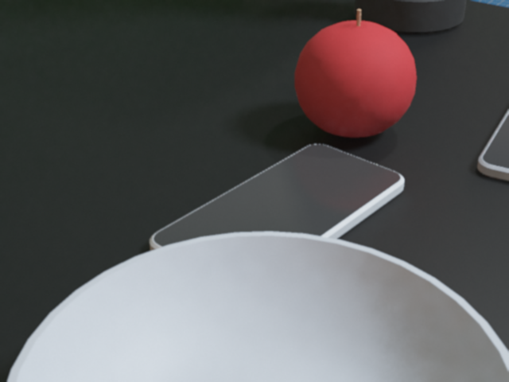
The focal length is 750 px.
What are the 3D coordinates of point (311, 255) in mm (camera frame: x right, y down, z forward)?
(25, 28, 327)

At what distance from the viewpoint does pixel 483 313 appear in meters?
0.349

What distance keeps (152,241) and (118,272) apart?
7.9 cm

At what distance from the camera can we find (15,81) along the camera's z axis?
1.934 ft

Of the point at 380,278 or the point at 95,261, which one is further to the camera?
the point at 95,261

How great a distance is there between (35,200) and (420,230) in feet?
0.722

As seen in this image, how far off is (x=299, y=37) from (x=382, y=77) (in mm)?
225

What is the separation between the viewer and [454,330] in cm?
28.8

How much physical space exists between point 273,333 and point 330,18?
0.454 m

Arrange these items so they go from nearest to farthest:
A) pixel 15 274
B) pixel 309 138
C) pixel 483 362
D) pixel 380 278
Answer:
pixel 483 362, pixel 380 278, pixel 15 274, pixel 309 138

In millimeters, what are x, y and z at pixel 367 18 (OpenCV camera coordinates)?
(102, -157, 684)

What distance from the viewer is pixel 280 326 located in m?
0.323

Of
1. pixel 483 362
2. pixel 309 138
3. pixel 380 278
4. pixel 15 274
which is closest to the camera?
pixel 483 362

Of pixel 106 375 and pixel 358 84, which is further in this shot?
pixel 358 84

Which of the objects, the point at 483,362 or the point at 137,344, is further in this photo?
the point at 137,344

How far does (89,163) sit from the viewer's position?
0.475m

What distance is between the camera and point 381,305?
0.313 meters

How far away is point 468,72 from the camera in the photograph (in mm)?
595

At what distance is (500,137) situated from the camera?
482 millimetres

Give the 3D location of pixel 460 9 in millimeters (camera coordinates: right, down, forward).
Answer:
(186, -163, 676)

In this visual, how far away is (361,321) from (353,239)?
90 mm

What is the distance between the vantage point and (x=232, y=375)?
1.018ft

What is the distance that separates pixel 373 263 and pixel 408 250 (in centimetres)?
8.1
